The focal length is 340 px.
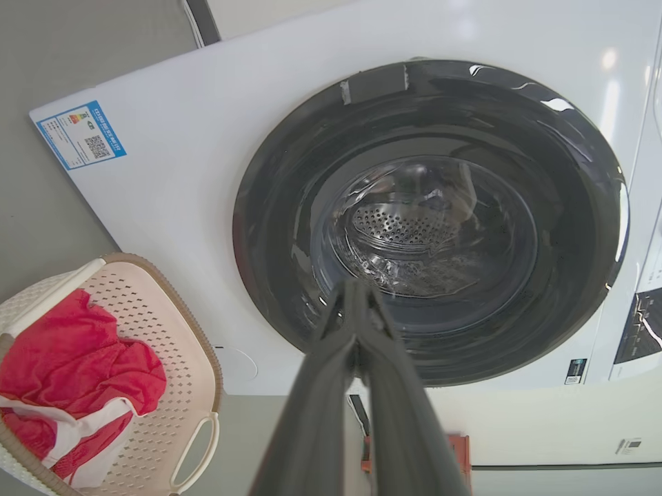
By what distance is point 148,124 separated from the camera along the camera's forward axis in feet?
1.638

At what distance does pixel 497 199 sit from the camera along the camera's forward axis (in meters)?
0.444

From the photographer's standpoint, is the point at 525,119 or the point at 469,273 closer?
the point at 525,119

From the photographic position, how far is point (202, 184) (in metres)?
0.530

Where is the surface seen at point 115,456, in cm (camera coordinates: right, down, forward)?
(-31.9, 30.8, 49.7)

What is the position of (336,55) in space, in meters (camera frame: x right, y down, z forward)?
(0.006, -0.226, 0.402)

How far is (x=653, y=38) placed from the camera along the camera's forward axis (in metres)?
0.328

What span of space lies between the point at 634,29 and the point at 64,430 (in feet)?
2.519

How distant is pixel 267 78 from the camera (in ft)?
1.431

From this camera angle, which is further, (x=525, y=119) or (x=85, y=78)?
(x=85, y=78)

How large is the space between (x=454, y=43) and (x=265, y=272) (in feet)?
1.309

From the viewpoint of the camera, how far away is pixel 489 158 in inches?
16.01

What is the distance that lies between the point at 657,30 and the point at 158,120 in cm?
61.7

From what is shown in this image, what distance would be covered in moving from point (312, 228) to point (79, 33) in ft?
1.592

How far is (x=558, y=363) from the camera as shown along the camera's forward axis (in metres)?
0.565

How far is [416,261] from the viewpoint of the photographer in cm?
56.0

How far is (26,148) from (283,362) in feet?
1.779

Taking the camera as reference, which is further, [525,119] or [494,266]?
[494,266]

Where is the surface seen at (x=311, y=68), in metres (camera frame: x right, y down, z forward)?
(-0.024, -0.218, 0.418)

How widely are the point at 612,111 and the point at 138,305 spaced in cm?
68.3

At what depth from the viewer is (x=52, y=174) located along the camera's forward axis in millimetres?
533
